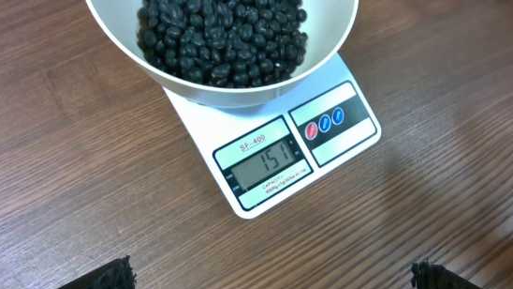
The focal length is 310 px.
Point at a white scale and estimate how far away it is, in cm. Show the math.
Pixel: (273, 144)
Opposite edges: (203, 157), (350, 73)
Apparent size = sqrt((350 - 203)**2 + (157 - 73)**2) = 169 px
Physical size ~ 15.0 cm
Distance from the camera = focal length * physical size / apparent size = 310 * 15.0 / 169 = 27.5 cm
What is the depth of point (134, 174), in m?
0.25
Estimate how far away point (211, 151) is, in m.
0.24
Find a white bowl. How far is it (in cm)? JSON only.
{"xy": [328, 24], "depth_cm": 23.1}
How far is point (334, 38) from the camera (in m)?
0.21
